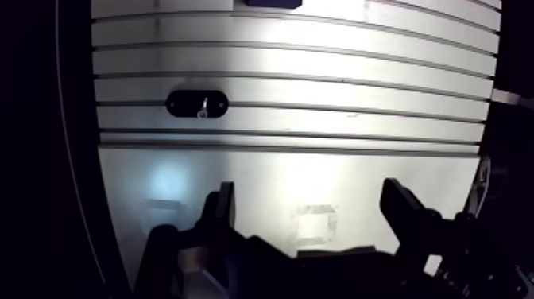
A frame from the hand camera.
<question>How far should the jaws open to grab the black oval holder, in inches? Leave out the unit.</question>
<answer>1.8</answer>
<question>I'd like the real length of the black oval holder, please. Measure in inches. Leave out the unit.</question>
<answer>4.3</answer>
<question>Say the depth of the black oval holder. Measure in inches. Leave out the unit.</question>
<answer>19.3</answer>
